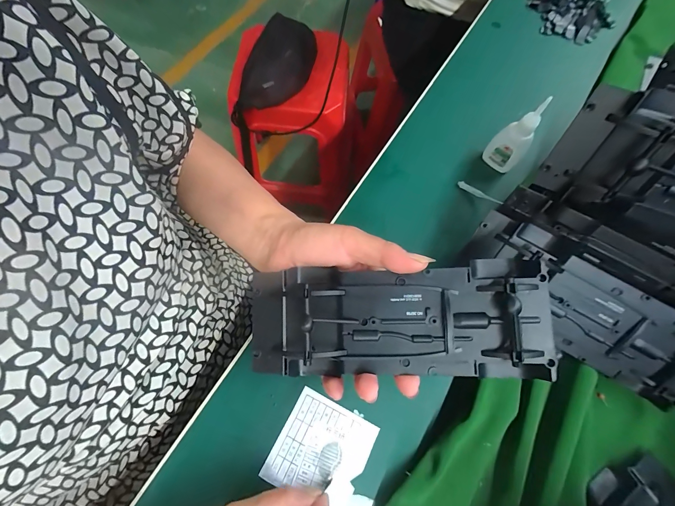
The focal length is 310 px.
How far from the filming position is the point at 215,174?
28.2 centimetres

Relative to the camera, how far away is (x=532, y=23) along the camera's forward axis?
43.3 cm

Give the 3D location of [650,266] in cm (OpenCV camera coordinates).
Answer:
(24.3, 1.0, 24.0)

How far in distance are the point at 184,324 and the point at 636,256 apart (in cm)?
37.6

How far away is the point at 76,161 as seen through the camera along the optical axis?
0.187 meters

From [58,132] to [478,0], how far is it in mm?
750

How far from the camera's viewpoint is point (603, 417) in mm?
256

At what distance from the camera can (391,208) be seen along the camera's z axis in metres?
0.334

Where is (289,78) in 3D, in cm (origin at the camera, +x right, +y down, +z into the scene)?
(-10.1, -36.6, 65.0)

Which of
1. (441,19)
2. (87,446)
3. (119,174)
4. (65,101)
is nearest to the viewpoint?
(65,101)

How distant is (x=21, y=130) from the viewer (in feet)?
0.553

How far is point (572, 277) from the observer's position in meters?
0.238

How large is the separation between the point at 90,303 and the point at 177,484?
0.158 meters

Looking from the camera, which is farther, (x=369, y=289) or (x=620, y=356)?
(x=620, y=356)

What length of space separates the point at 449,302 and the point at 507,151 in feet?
0.661

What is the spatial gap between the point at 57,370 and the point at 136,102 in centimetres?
19.7

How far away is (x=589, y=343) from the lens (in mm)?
246

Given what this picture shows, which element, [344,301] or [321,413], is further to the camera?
[321,413]

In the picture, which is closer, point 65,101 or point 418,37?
point 65,101

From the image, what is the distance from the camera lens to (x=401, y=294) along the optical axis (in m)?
0.207

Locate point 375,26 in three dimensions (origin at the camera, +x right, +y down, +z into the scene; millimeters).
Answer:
(103, -608, 833)

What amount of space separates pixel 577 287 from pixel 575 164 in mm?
93

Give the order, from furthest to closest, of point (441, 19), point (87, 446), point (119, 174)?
point (441, 19)
point (87, 446)
point (119, 174)
